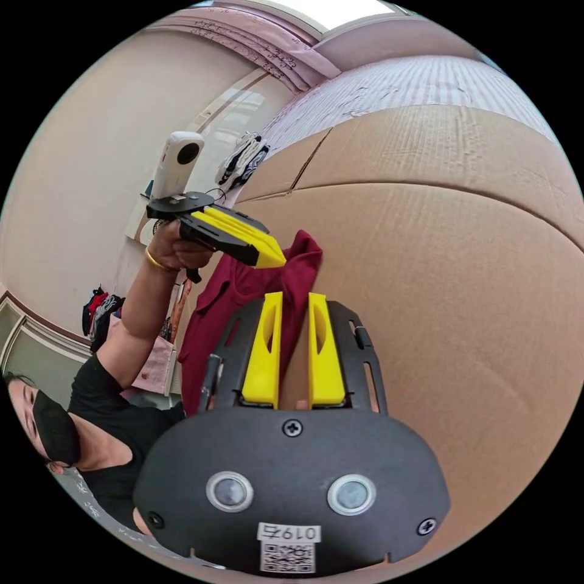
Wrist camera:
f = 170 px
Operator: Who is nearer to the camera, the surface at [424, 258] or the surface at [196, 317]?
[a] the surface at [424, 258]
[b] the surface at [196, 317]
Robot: [a] the surface at [424, 258]
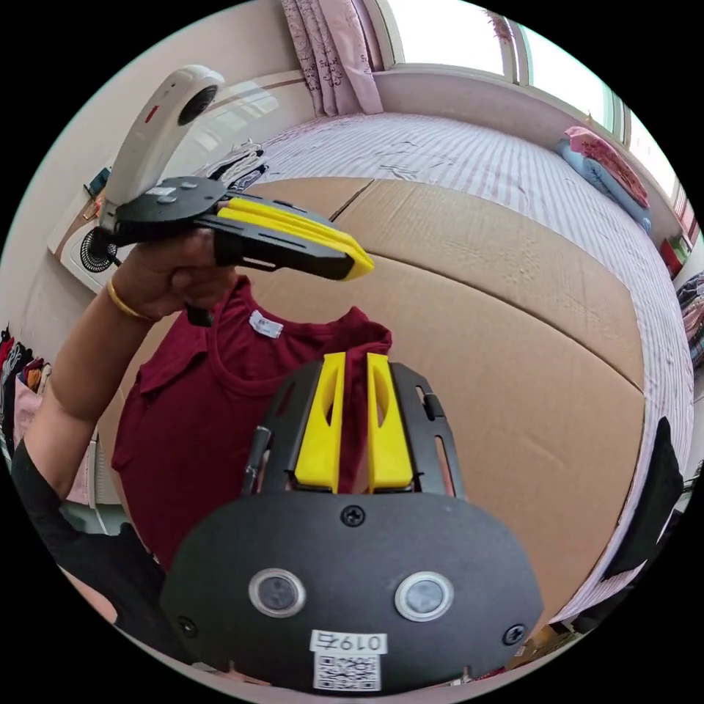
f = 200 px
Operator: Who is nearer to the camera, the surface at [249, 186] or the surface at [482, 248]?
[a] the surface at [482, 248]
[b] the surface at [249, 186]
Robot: [a] the surface at [482, 248]
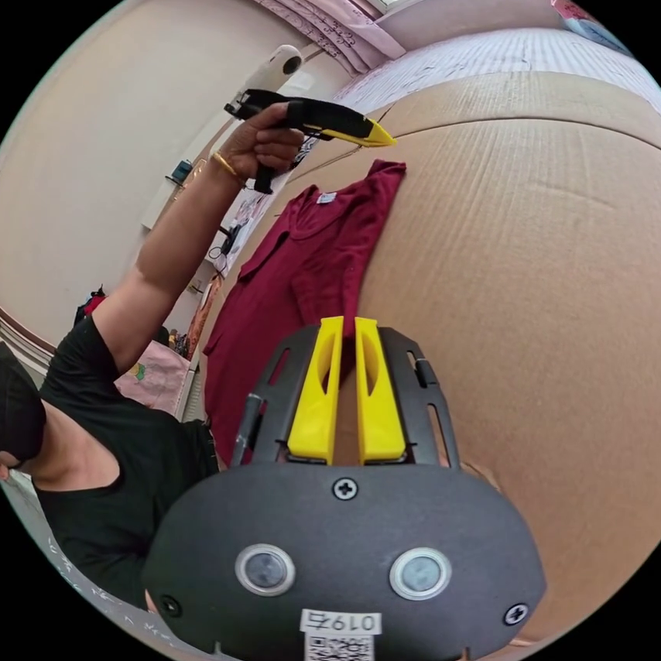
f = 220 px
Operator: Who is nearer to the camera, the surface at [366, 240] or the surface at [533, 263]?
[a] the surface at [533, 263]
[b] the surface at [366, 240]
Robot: [a] the surface at [533, 263]
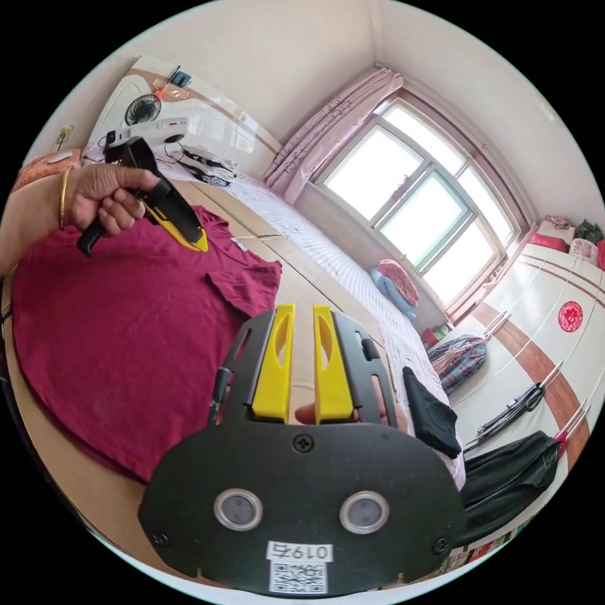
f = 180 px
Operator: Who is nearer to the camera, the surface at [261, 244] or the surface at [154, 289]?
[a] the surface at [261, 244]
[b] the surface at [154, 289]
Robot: [b] the surface at [154, 289]
